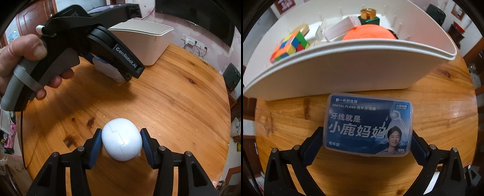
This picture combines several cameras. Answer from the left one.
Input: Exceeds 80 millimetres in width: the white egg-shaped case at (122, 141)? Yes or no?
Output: no
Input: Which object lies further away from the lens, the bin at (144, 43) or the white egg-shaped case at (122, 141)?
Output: It's the bin.
